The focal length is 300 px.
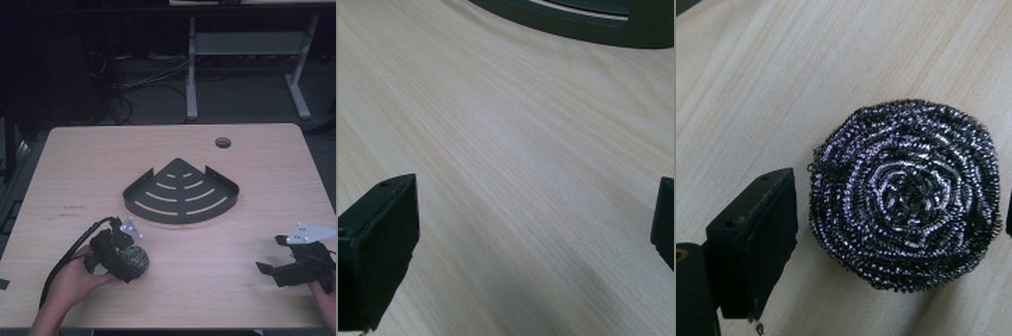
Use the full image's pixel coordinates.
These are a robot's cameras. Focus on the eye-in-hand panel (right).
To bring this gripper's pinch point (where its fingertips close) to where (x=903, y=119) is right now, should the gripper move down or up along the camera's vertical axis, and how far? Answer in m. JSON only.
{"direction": "up", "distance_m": 0.021}

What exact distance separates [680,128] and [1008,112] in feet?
0.440

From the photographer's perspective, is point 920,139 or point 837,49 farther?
point 837,49

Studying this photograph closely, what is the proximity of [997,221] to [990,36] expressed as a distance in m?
0.087

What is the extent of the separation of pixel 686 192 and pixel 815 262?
2.24 inches

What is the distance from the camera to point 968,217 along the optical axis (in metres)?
0.079

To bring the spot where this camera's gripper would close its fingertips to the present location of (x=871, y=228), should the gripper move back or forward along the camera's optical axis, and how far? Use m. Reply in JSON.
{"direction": "back", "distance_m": 0.030}

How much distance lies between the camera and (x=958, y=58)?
0.126 m

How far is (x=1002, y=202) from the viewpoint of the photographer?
117mm

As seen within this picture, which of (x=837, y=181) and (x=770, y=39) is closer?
(x=837, y=181)

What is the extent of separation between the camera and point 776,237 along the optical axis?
83 millimetres

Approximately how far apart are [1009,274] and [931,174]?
67 mm

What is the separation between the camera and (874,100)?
12.5 cm

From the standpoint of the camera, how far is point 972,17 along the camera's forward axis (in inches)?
5.02

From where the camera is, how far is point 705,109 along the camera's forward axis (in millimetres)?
128

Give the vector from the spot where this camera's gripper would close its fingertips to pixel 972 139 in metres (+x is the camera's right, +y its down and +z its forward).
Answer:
(0.015, -0.016, -0.028)

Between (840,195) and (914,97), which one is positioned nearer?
(840,195)

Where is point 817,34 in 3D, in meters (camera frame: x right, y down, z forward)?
(-0.011, -0.056, 0.129)

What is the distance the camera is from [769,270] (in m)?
0.079

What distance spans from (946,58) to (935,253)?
0.087m

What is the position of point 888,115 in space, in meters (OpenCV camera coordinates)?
(0.013, -0.015, 0.087)

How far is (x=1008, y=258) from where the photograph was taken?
0.114 metres

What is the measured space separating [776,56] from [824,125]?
0.117 feet

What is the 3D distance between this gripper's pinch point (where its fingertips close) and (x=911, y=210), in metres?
0.033

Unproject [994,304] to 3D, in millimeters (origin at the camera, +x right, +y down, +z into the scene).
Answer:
(59, 53, 112)
